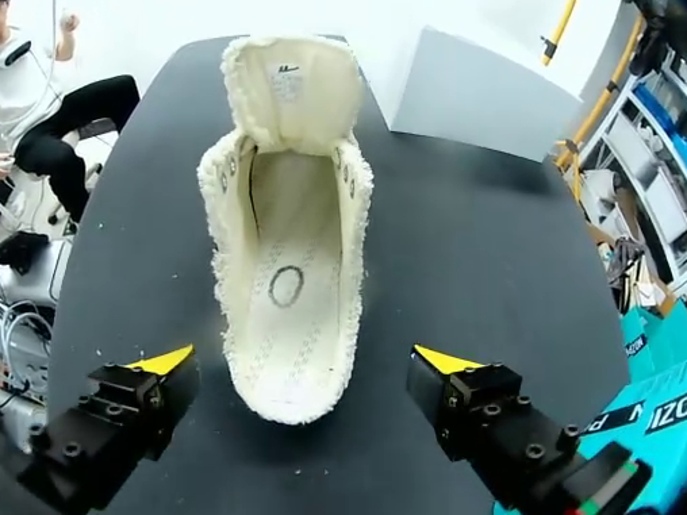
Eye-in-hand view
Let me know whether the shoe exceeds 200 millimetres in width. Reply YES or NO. NO
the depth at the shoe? 214 millimetres
